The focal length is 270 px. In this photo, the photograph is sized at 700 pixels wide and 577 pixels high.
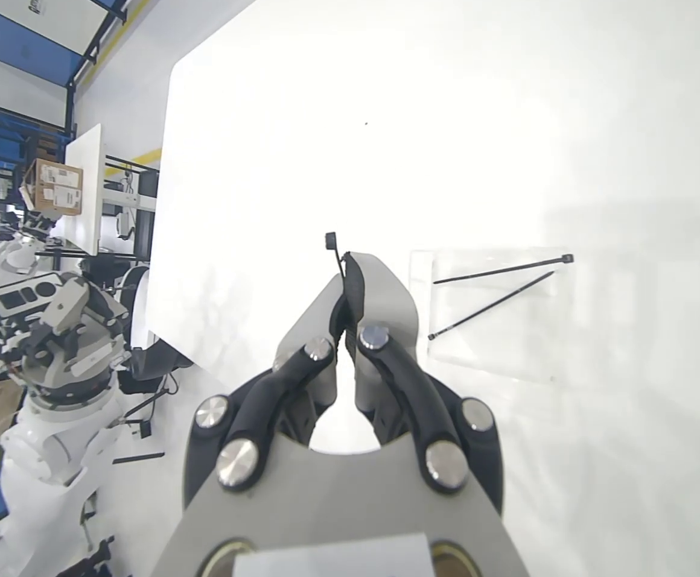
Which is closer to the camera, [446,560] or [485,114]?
[446,560]

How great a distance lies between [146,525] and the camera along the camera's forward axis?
240.8 cm

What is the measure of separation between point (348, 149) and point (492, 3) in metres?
0.165

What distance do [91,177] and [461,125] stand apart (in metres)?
1.844

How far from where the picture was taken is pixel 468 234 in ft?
0.681

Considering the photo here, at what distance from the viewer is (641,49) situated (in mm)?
137

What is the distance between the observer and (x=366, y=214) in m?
0.275

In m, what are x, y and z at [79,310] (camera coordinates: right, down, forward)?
(-0.259, 0.019, 0.279)

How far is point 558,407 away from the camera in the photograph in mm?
173

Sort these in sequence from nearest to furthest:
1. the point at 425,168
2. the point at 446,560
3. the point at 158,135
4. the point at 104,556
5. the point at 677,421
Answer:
1. the point at 446,560
2. the point at 677,421
3. the point at 425,168
4. the point at 158,135
5. the point at 104,556

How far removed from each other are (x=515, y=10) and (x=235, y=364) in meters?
0.514

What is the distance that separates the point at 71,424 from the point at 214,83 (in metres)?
0.531

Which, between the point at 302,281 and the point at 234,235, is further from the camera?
the point at 234,235

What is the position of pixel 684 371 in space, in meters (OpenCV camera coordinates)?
(0.183, 0.045, 0.138)

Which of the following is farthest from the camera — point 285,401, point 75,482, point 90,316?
point 75,482

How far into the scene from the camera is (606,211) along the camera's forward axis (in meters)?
0.152

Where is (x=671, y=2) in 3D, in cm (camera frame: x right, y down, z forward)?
(18.2, -16.2, 12.8)

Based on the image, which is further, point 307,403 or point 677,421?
point 677,421

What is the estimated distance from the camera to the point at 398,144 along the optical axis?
248 mm

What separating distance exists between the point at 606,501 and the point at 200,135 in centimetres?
67.5

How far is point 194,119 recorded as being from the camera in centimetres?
50.6

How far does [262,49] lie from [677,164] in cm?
48.4

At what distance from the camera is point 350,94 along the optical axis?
0.285 metres
